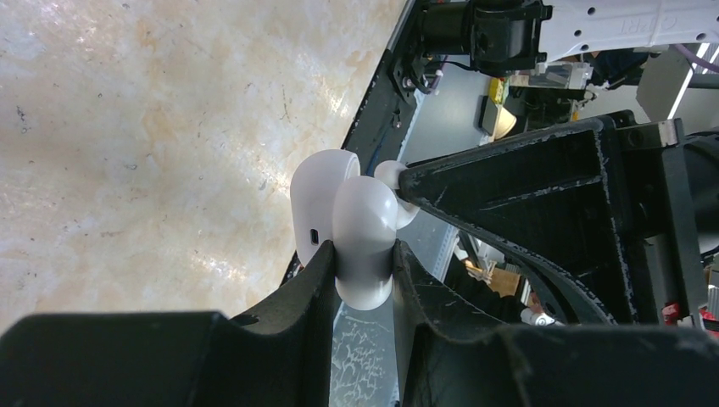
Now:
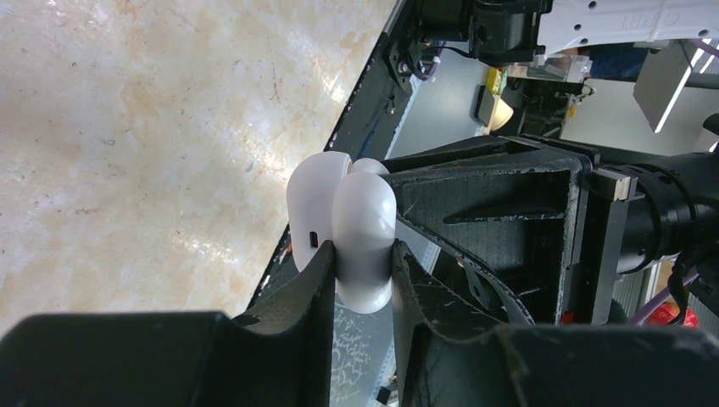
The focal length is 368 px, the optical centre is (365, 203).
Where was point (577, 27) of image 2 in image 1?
[578, 33]
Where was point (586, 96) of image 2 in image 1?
[588, 101]
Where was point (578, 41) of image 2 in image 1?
[579, 47]
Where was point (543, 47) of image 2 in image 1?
[544, 54]
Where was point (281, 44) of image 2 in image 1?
[290, 66]
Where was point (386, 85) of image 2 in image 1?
[391, 100]
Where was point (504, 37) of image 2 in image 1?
[506, 45]
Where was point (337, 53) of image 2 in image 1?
[344, 72]
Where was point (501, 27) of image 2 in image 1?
[503, 34]
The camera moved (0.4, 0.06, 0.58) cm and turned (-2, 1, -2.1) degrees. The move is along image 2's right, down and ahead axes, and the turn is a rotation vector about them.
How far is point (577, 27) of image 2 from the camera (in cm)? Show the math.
In image 1: (578, 33)
Lens distortion: small
With the camera's turn undone = (578, 33) rotated by (2, -1, 2.1) degrees = (579, 27)
Shift in x = 579 - 577 = 2 px, too small to triangulate
Depth: about 37.4 cm
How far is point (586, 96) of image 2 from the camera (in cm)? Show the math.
In image 1: (588, 101)
Lens distortion: small
With the camera's turn undone = (588, 101) rotated by (2, -1, 2.1) degrees = (585, 96)
Shift in x = 585 - 586 = -1 px, too small to triangulate
Depth: about 546.6 cm
